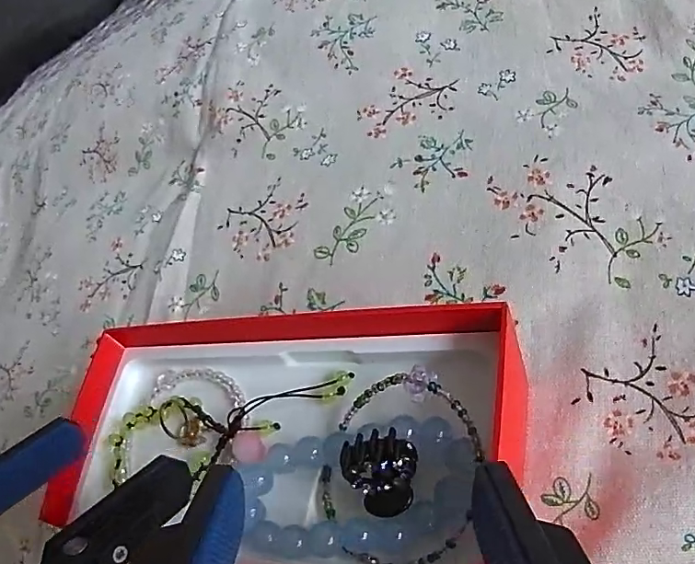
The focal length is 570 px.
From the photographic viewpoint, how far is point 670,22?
0.255 meters

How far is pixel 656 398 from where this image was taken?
7.00 inches

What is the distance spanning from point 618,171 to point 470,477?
158mm

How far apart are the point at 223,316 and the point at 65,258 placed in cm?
16.8

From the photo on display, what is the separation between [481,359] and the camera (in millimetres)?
175

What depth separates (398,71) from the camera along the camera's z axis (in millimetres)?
321

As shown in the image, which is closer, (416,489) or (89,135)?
(416,489)

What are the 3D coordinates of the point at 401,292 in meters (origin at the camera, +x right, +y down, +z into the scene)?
(0.024, 0.004, 0.251)

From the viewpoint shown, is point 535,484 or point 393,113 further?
point 393,113

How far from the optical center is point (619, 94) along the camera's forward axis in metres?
0.254

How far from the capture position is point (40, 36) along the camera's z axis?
69.4 centimetres

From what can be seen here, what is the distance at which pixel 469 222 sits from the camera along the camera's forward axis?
0.253 m

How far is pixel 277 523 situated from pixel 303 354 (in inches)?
2.44

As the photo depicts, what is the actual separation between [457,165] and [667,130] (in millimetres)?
105

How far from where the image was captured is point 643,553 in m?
0.148

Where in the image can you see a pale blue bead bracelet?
[303, 519]

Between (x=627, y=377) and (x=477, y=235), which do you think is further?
(x=477, y=235)

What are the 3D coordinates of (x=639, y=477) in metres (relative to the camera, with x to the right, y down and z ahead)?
(0.098, 0.064, 0.165)
